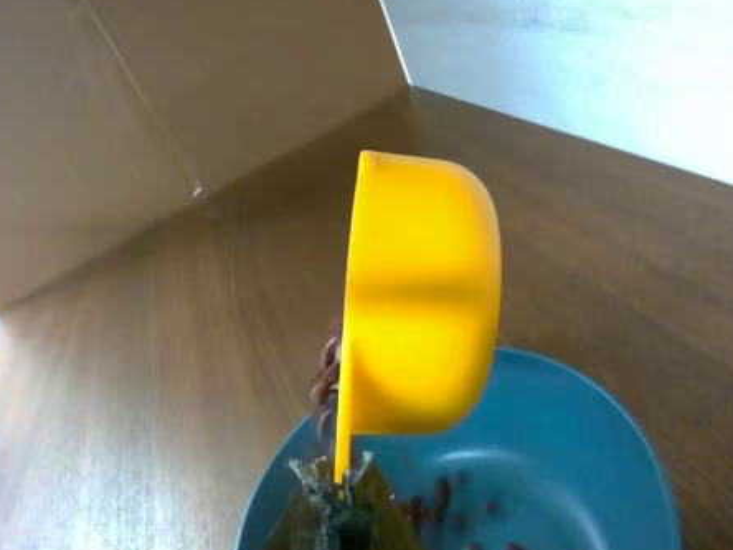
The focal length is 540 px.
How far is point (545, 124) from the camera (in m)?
0.630
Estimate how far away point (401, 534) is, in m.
0.067
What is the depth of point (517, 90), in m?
0.649
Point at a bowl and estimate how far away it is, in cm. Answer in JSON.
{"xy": [547, 463], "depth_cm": 25.1}
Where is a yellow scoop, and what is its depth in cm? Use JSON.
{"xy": [423, 291], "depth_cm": 9.7}
